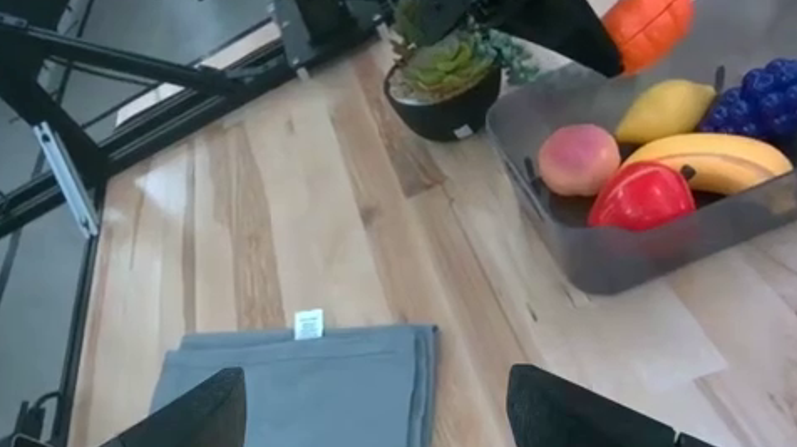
Toward the banana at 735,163, the cloth at 342,387 must move in the image in this vertical direction: up.
As viewed by the camera, the gripper fingers sit, relative to the banana, on the left.
In this photo, the way the banana must go, left or right, to reach the cloth at 342,387 is left.
